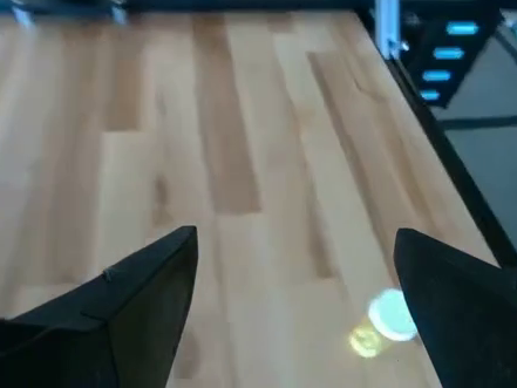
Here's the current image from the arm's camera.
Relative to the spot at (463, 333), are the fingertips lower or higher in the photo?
higher
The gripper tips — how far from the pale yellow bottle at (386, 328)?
13.0cm
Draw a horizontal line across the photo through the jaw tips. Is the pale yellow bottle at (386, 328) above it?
no
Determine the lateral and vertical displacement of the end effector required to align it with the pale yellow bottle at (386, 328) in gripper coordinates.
right 5.4cm, down 9.4cm
